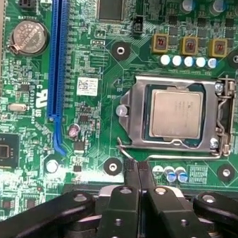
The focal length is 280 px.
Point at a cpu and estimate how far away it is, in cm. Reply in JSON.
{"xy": [177, 113], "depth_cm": 17.7}
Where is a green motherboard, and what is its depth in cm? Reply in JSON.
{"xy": [89, 15], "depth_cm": 17.7}
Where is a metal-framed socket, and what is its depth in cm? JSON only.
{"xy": [131, 120], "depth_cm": 18.0}
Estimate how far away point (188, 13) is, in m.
0.179
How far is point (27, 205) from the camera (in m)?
0.183
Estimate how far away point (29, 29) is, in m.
0.171
